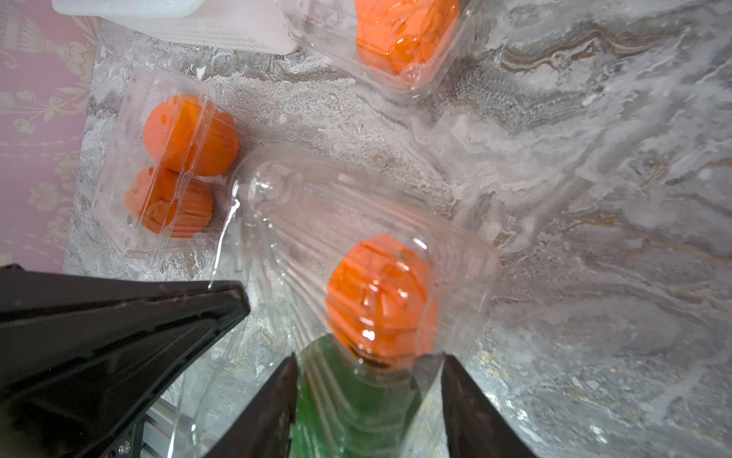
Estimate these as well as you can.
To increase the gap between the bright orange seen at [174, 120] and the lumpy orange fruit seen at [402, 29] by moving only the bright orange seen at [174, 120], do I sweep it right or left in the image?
left
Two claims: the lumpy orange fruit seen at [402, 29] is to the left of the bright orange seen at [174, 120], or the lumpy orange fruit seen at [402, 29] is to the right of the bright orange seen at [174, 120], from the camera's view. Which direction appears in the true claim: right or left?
right
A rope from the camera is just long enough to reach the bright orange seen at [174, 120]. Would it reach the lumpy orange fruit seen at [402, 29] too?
yes
